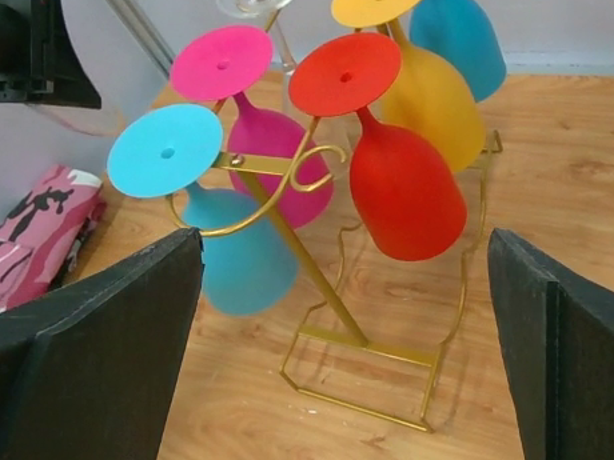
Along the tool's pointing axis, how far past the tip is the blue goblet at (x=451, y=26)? The approach depth from the fingertips to the blue goblet at (x=451, y=26) is about 12.6 inches.
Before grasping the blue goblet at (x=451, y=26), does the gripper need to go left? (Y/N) N
